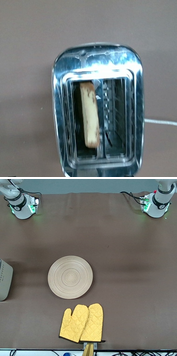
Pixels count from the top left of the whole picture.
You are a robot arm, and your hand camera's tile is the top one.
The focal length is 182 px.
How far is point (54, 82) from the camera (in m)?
0.30
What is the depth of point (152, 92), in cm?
47.7
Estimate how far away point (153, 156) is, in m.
0.51
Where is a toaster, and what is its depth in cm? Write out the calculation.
Pixel: (101, 170)
Edges: (53, 115), (143, 112)
Size in the image = √((143 - 53)² + (115 - 112)²) = 90 px
Physical size ≈ 15.3 cm
Distance from the camera = focal length · physical size / size in the image = 182 · 15.3 / 90 = 30.9 cm
